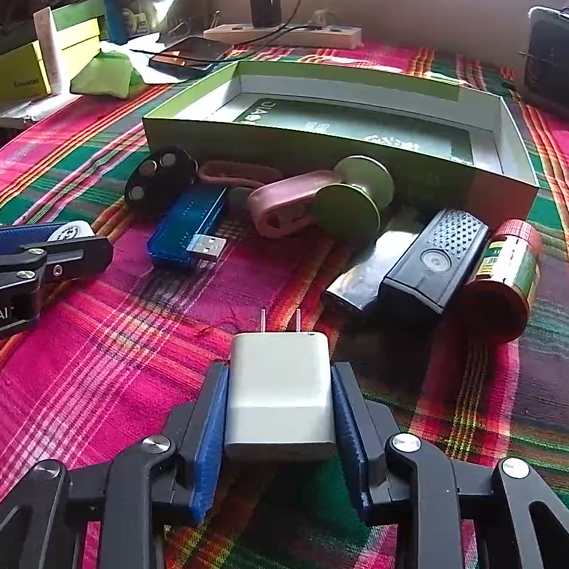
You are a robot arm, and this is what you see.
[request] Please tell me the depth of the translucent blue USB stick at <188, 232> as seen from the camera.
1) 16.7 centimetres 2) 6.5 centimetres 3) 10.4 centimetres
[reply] 1) 16.7 centimetres
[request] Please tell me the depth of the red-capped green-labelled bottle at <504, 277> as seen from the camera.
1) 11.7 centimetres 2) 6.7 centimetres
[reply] 1) 11.7 centimetres
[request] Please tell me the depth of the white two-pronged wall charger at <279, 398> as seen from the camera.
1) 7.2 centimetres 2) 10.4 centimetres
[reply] 2) 10.4 centimetres
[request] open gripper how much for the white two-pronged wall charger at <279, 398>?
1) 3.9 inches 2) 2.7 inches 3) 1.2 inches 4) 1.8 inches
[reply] 3) 1.2 inches
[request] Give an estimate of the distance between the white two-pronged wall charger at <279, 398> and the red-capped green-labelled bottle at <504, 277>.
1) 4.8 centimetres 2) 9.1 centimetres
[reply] 2) 9.1 centimetres
